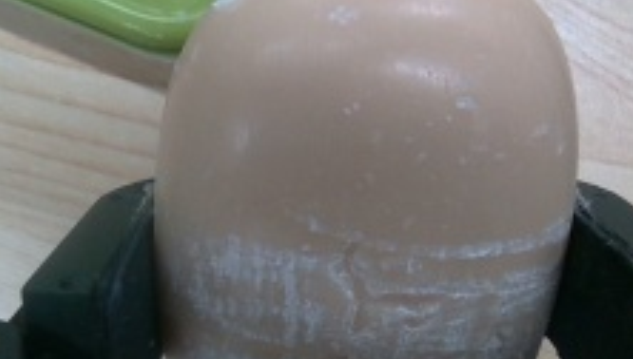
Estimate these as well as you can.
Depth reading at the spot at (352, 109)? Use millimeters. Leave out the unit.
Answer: 71
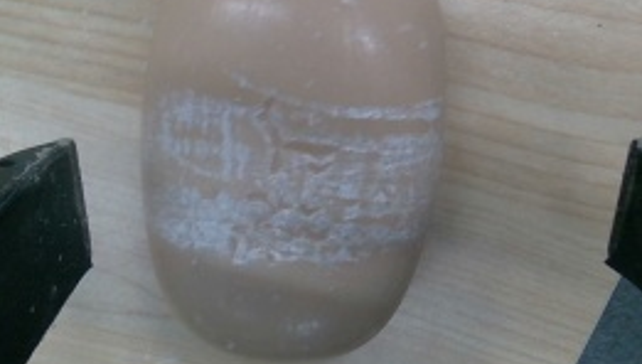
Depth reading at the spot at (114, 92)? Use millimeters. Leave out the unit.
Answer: 116
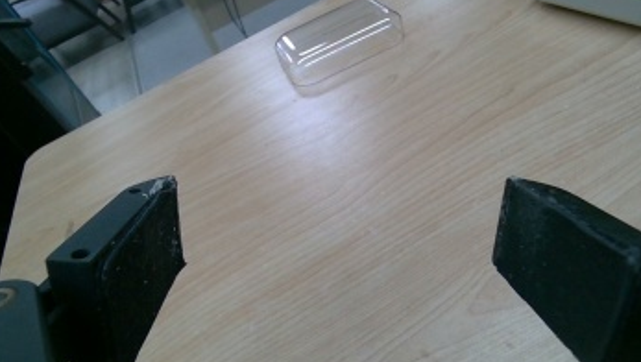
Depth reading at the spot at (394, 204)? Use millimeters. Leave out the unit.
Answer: 267
